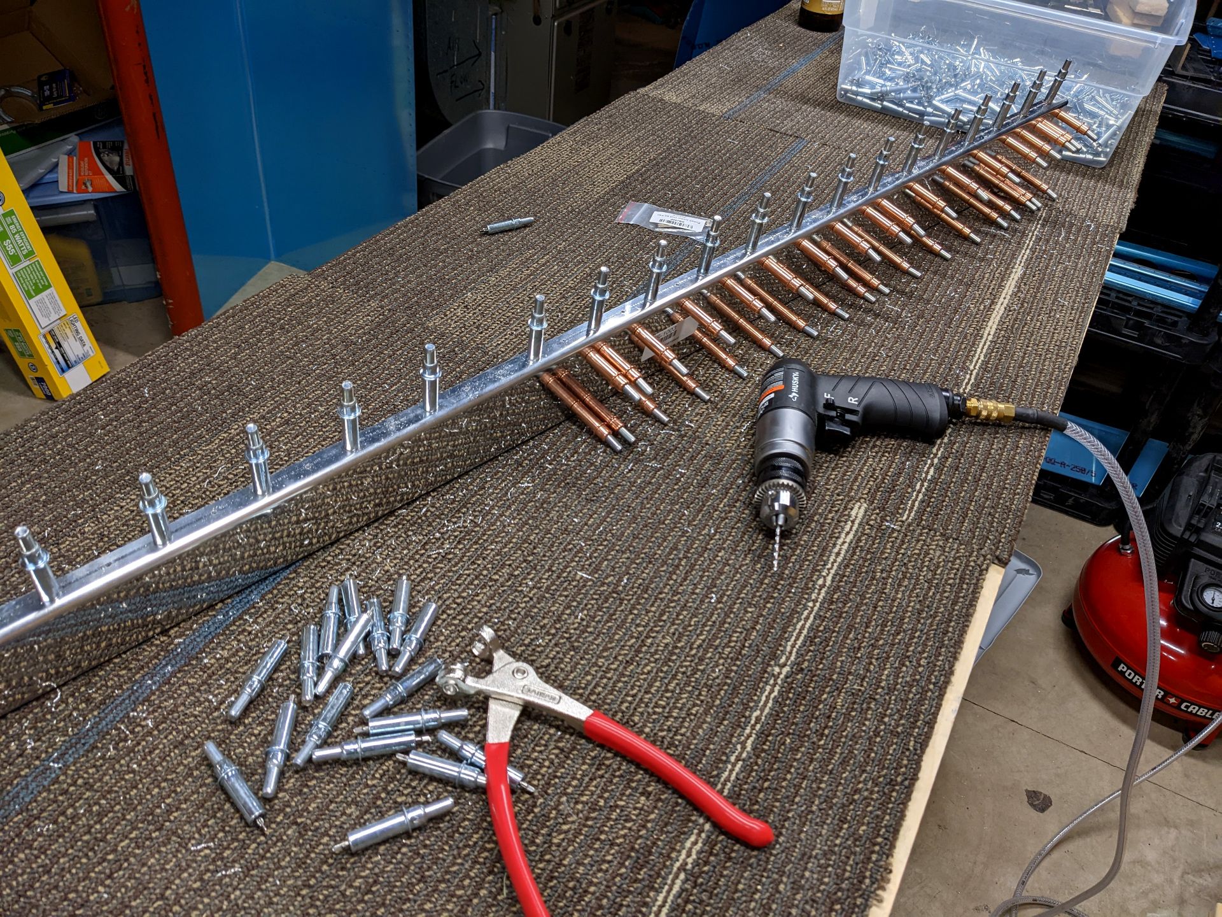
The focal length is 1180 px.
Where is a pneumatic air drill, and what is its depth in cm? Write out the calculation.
Location: (839, 421)
Opposite edges: (755, 455), (1041, 411)
Size in pixels = √((1041 - 755)² + (455 - 411)²) = 289 px
True size ≈ 19.0 cm
Depth = focal length · true size / size in pixels = 1180 · 19.0 / 289 = 77.6 cm
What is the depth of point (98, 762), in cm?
61.1
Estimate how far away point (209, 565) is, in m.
0.643
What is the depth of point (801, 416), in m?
0.751
